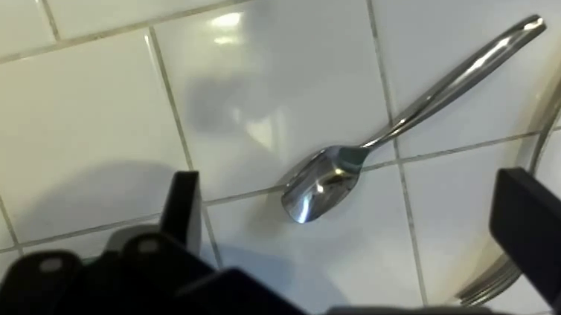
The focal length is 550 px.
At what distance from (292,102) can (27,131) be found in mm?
148

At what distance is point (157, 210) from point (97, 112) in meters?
0.066

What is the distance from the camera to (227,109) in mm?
295

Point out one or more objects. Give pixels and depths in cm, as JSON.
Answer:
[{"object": "spoon", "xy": [426, 105], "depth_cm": 29.5}]

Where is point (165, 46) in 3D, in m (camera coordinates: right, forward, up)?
(-0.061, 0.283, 0.059)

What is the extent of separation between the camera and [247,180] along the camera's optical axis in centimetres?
30.8

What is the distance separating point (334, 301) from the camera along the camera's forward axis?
1.101ft

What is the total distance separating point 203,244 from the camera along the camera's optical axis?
1.054 feet

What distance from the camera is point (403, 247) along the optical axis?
325 mm

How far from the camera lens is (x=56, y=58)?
284 mm

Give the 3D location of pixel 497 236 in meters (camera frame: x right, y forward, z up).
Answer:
(0.063, 0.165, -0.023)

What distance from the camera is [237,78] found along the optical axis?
28.9 cm

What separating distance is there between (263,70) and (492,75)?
12.1 centimetres

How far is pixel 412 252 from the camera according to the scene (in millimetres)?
326

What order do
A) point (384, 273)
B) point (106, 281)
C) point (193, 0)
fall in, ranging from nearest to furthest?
point (106, 281)
point (193, 0)
point (384, 273)

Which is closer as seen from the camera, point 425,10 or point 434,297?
point 425,10

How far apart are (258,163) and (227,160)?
0.018 metres

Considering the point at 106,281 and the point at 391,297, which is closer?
the point at 106,281
